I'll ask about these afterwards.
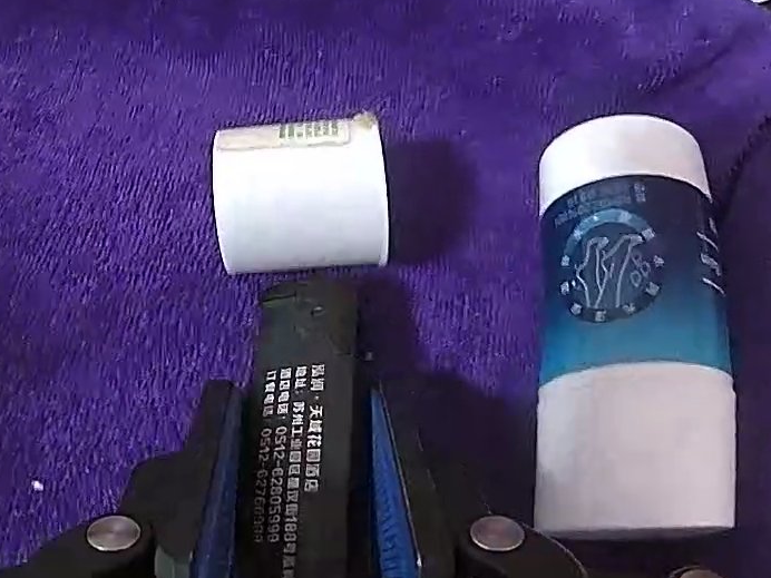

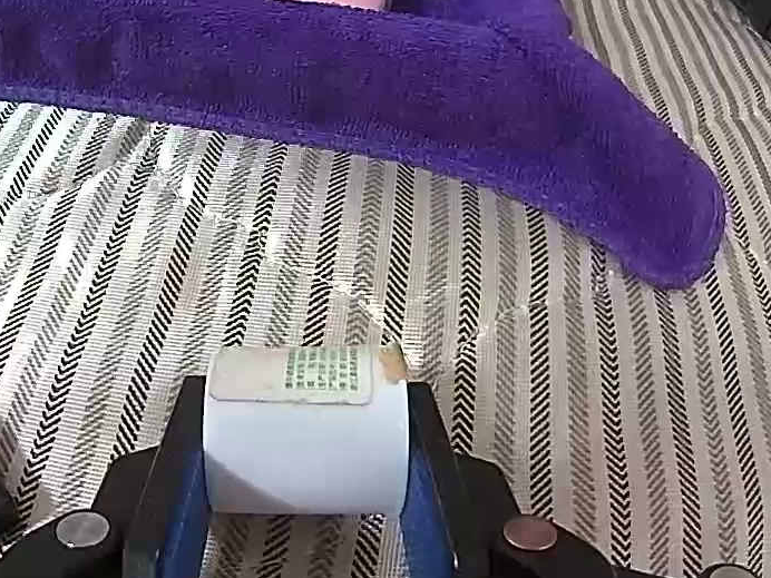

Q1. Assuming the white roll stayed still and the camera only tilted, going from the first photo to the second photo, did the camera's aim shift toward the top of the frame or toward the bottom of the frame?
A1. toward the top of the frame

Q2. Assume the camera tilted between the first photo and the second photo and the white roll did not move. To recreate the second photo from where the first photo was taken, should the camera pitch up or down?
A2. up

